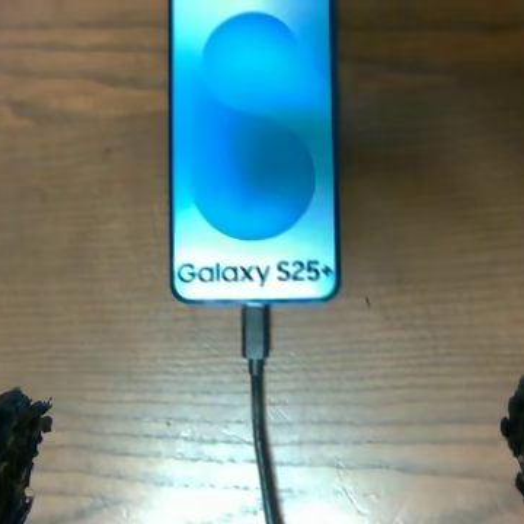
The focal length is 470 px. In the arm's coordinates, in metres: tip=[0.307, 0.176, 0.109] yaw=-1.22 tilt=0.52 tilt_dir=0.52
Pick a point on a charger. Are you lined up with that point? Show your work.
Charger: pixel (256, 334)
Where the gripper would land: (285, 359)
Error right in the image ≈ -0.013 m
Error up in the image ≈ 0.011 m
Image right, in the arm's axes = (cos(yaw), sin(yaw)) = (cos(-1.22), sin(-1.22)) = (0.344, -0.939)
Image up, in the arm's axes = (-sin(yaw), cos(yaw)) = (0.939, 0.344)
Move = error right × image right + error up × image up = -0.013 × (0.344, -0.939) + 0.011 × (0.939, 0.344) = (0.006, 0.016) m
Goal = tip + move = (0.307, 0.176) + (0.006, 0.016) = (0.313, 0.192) m
Distance to move = √(0.006² + 0.016²) = 0.017 m
Lined up (within 0.02 m)? 0.017 < 0.02, so yes
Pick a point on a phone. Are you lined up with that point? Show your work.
Phone: pixel (253, 146)
Where the gripper would land: (285, 359)
Error right in the image ≈ -0.014 m
Error up in the image ≈ 0.093 m
Image right, in the arm's axes = (cos(yaw), sin(yaw)) = (cos(-1.22), sin(-1.22)) = (0.344, -0.939)
Image up, in the arm's axes = (-sin(yaw), cos(yaw)) = (0.939, 0.344)
Move = error right × image right + error up × image up = -0.014 × (0.344, -0.939) + 0.093 × (0.939, 0.344) = (0.083, 0.045) m
Goal = tip + move = (0.307, 0.176) + (0.083, 0.045) = (0.390, 0.221) m
Distance to move = √(0.083² + 0.045²) = 0.094 m
Lined up (within 0.02 m)? 0.094 ≥ 0.02, so no
